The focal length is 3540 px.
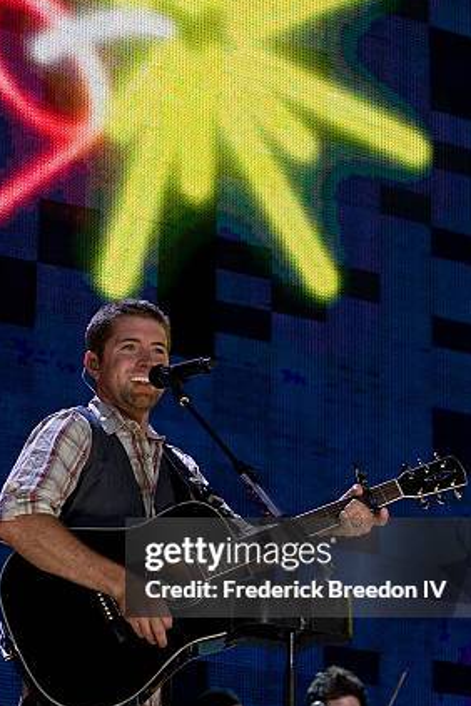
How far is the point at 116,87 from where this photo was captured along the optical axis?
13.9 m

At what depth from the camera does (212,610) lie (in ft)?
22.7

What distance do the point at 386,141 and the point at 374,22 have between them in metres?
0.60

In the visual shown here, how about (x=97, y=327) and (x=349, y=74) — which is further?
(x=349, y=74)

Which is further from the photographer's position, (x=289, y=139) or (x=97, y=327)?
(x=289, y=139)

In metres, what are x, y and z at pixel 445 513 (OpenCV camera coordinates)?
(0.87, 0.66, 14.66)

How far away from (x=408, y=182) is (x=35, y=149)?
2389 mm

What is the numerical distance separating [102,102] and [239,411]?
52.4 inches

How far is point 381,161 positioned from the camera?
1517cm

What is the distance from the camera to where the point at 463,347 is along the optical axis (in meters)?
15.2

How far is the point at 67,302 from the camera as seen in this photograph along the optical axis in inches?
525

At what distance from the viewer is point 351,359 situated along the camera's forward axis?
14.7 meters

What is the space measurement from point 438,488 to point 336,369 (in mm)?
6917

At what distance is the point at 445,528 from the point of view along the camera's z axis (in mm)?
14555

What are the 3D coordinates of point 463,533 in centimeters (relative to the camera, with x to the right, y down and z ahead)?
(94, 74, 1455)

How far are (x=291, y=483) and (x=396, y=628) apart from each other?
0.75 metres

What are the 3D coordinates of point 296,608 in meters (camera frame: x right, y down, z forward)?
(0.12, 0.49, 6.78)

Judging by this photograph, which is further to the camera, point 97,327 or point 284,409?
point 284,409

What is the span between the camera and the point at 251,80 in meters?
14.5

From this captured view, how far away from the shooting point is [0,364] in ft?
42.3

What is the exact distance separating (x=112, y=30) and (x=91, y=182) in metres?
0.67
